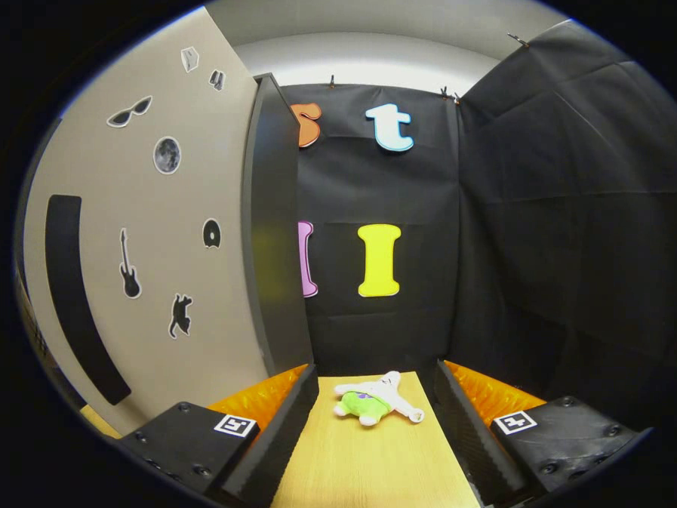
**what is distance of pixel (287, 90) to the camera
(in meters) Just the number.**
0.779

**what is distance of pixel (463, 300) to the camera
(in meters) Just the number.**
0.802

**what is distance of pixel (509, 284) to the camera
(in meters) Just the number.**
0.588

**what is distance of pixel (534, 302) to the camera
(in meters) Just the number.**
0.482

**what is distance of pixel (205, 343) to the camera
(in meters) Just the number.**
0.234

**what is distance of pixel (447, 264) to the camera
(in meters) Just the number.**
0.845

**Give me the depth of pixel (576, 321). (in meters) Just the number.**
0.337

